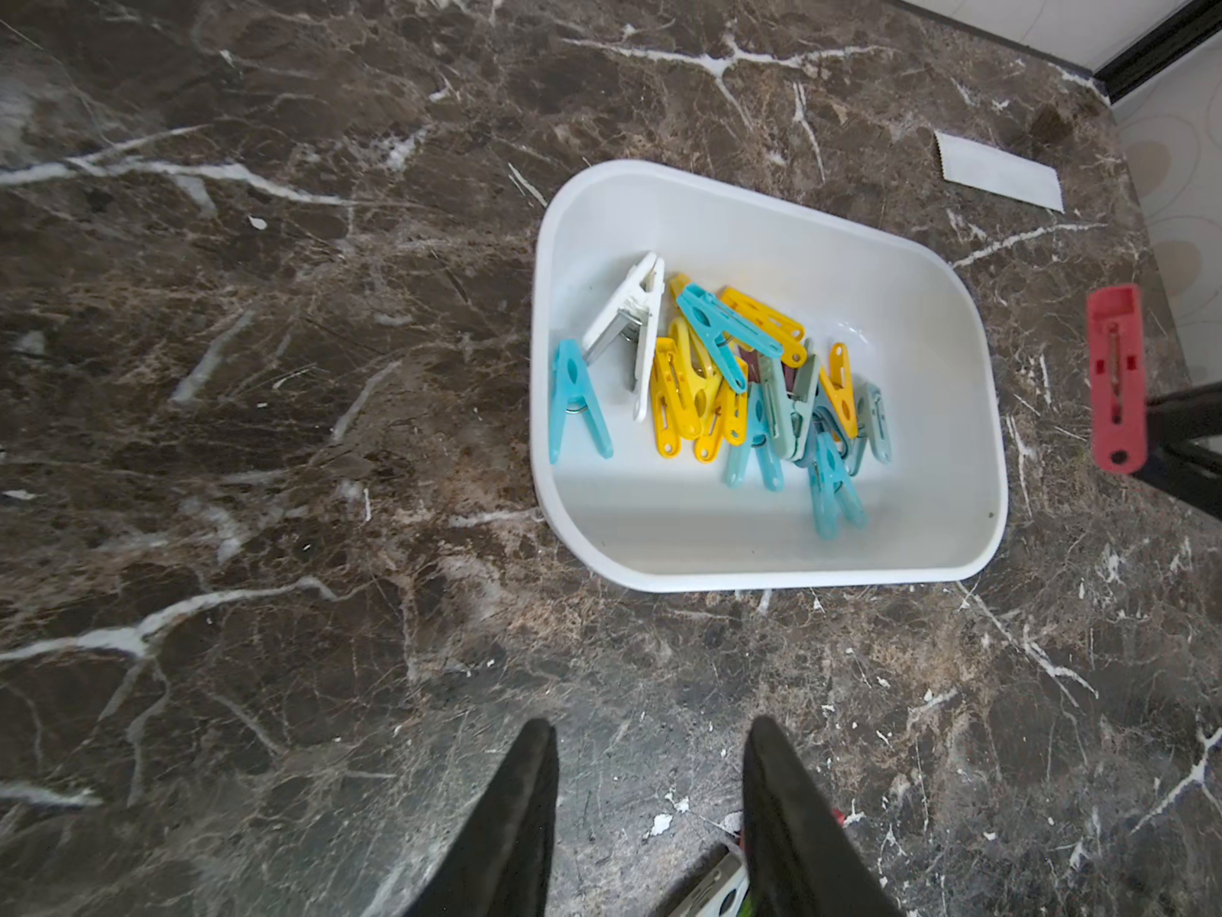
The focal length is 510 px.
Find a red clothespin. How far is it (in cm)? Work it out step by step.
Position in the image: (1116, 316)
Endpoints: (1112, 287), (1122, 473)
Apparent span = sqrt((1122 - 1112)^2 + (473 - 287)^2) = 186 px
True span ≈ 5.7 cm
Distance = focal length * true span / apparent span = 510 * 5.7 / 186 = 15.6 cm
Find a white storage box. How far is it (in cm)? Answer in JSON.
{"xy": [652, 520], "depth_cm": 25.3}
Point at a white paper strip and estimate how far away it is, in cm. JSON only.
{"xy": [973, 163], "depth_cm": 41.4}
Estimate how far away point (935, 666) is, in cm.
31.1
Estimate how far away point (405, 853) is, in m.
0.19
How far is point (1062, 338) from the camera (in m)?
0.42
